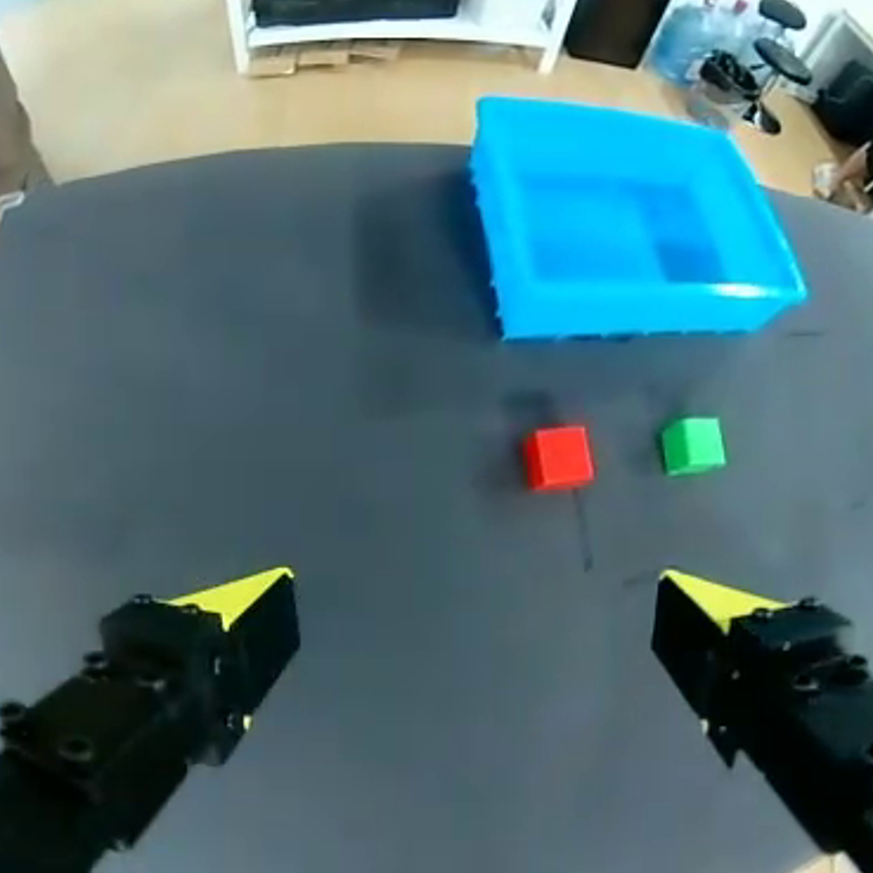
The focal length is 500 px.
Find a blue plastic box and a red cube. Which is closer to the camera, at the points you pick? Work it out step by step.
Blue plastic box: at (628, 221), depth ≈ 37.4 cm
Red cube: at (559, 462), depth ≈ 27.0 cm
Depths: 27.0 < 37.4
Closer: red cube
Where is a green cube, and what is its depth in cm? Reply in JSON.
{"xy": [692, 443], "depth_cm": 28.7}
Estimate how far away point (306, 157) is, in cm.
35.2
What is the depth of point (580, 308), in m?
0.283
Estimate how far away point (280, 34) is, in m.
1.239
